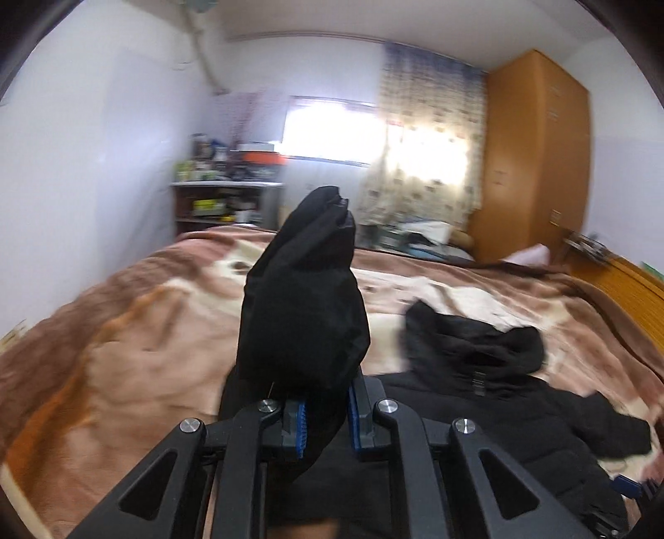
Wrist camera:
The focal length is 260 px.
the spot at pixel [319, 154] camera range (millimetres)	1704
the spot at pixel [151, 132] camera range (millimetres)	1022
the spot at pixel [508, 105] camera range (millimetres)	1037
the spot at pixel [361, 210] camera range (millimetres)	1755
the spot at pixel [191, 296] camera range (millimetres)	516
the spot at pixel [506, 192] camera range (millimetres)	1231
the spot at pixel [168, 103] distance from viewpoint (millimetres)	1050
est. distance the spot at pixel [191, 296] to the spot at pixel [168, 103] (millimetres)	1495
